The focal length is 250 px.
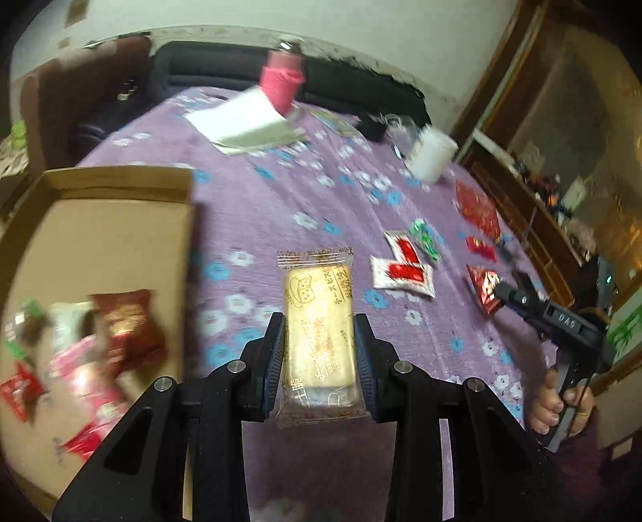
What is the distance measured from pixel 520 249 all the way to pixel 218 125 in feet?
2.256

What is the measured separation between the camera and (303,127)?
1.486ft

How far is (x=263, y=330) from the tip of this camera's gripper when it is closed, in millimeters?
67

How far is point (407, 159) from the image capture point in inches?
19.64

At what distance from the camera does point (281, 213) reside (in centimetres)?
26.7

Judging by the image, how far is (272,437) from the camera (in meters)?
0.132

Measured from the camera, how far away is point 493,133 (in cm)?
110.3

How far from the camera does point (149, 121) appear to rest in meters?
0.311

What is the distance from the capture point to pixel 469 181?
0.610 meters

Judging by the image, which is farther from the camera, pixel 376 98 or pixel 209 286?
pixel 376 98

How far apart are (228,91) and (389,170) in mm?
462

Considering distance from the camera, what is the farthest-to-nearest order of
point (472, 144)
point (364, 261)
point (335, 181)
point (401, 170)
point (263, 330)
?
point (472, 144), point (401, 170), point (335, 181), point (364, 261), point (263, 330)

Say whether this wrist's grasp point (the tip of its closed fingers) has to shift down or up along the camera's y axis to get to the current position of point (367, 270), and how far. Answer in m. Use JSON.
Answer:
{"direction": "up", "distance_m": 0.027}

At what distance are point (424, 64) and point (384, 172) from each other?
1.576 m

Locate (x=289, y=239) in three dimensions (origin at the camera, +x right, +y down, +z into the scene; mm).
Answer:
(-29, -23, 248)

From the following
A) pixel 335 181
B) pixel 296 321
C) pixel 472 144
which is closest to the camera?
pixel 296 321

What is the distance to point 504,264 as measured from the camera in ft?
1.279

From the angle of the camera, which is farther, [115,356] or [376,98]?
[376,98]

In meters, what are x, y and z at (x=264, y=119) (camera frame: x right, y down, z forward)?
(-0.086, -0.231, 0.345)

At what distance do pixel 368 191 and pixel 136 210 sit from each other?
308mm

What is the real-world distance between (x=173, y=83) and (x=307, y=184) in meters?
1.405

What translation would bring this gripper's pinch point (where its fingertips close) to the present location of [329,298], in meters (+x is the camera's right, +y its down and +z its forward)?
(0.006, -0.016, -0.005)

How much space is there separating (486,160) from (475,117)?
1.475 feet

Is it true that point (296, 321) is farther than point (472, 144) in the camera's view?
No

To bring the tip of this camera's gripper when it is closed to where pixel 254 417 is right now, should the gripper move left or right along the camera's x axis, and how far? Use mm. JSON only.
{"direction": "left", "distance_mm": 20}

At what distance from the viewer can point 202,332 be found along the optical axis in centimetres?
16.3

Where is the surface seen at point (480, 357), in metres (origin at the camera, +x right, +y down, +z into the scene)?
(0.188, 0.110, 0.227)
